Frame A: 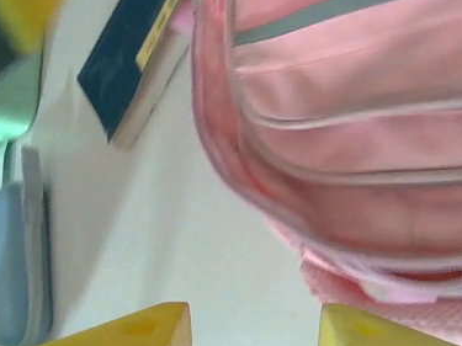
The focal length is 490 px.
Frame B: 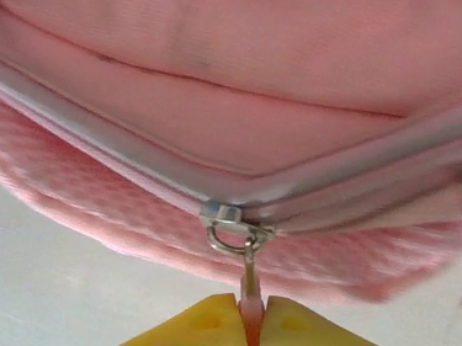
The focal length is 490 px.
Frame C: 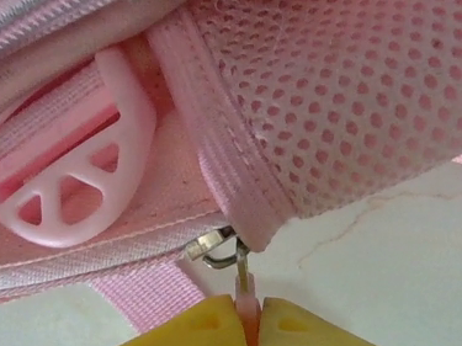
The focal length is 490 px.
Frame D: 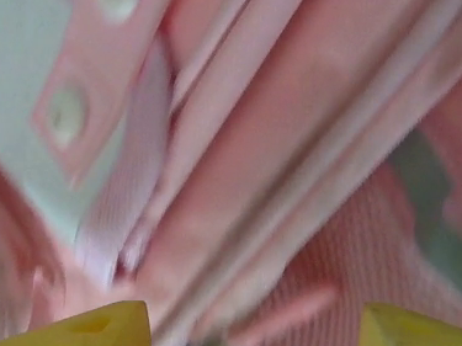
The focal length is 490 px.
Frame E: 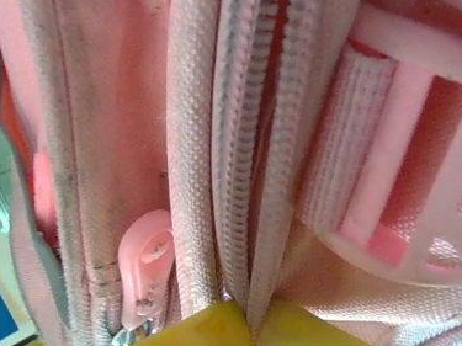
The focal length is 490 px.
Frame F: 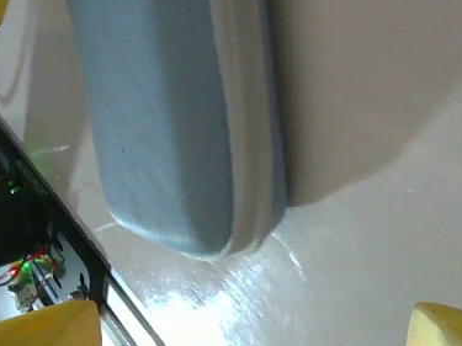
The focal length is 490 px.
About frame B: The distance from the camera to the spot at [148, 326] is 185 millimetres.
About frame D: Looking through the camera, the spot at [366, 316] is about 88 millimetres away.
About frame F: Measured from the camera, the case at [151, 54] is 144 millimetres away.
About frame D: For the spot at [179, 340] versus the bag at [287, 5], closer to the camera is the bag at [287, 5].
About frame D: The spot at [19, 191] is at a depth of 137 millimetres.
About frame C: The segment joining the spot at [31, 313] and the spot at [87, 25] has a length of 117 millimetres.
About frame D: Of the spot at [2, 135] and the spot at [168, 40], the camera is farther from the spot at [2, 135].
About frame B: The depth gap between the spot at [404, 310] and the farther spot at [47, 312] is 25 millimetres.
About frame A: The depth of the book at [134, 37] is 464 millimetres.
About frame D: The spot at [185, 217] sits 111 millimetres from the camera.
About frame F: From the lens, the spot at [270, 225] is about 158 millimetres away.
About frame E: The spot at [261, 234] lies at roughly 87 millimetres from the camera.
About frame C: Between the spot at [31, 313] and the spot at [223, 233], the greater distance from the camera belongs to the spot at [31, 313].
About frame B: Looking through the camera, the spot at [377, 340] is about 170 millimetres away.
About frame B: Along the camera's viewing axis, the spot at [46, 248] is 190 millimetres out.
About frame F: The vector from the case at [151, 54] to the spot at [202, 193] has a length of 45 millimetres.
